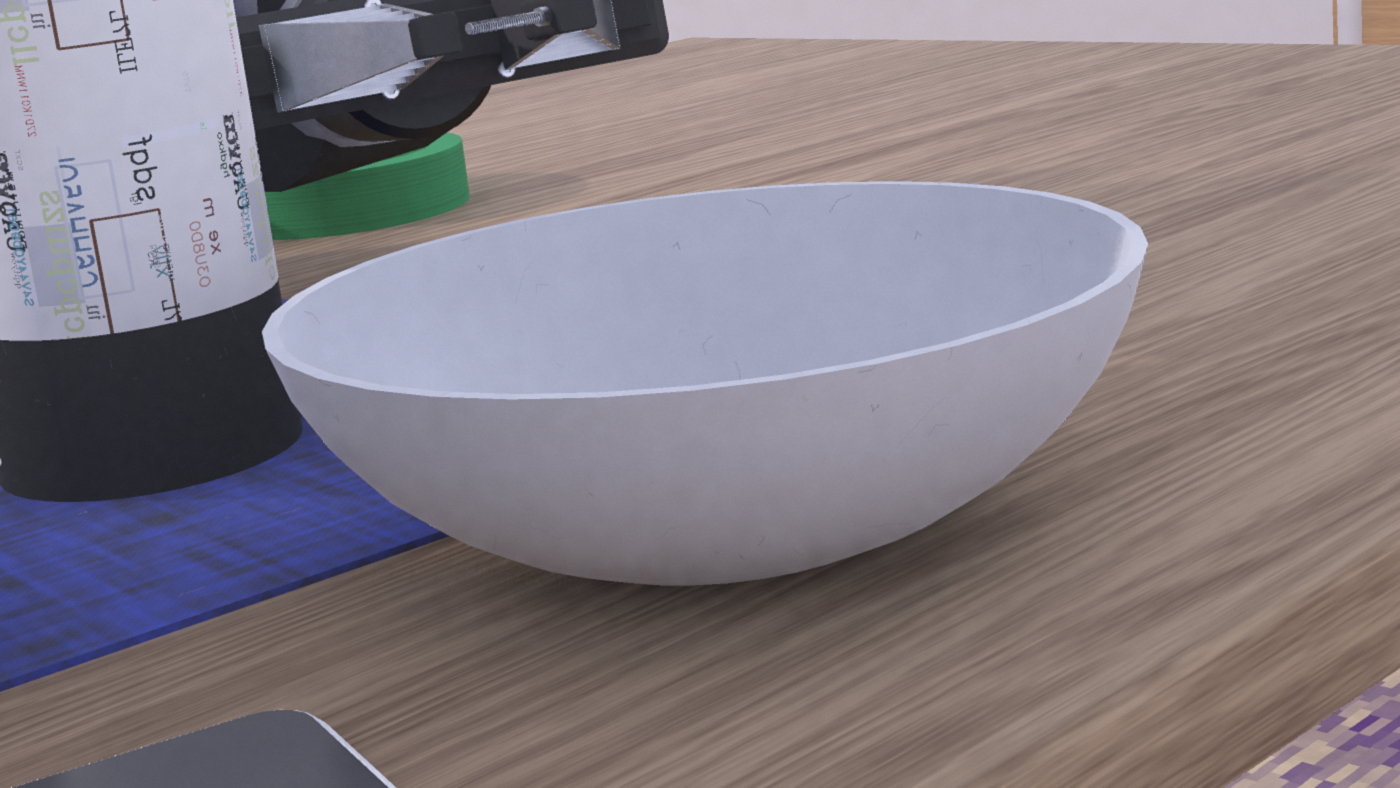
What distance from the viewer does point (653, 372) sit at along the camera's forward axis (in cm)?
49.4

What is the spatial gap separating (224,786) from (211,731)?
0.074 ft

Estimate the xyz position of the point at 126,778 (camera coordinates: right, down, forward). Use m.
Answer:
(-0.090, 0.061, 0.330)

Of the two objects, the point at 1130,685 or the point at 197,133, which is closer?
the point at 1130,685

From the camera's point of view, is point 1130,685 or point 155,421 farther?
point 155,421

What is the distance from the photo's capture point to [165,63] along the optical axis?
481mm

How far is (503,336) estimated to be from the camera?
1.600 feet

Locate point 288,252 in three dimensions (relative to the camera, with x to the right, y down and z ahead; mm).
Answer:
(-154, -53, 783)

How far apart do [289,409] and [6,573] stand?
9.3 centimetres

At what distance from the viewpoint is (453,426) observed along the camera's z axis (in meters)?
0.35

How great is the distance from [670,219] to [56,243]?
0.14 m

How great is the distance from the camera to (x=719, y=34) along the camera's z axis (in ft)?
11.27

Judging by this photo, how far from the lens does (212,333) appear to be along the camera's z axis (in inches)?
19.61

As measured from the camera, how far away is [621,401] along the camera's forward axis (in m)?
0.34

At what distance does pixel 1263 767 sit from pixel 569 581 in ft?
6.12

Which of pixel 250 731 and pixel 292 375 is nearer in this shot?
pixel 250 731

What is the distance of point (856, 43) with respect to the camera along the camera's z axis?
3.995ft
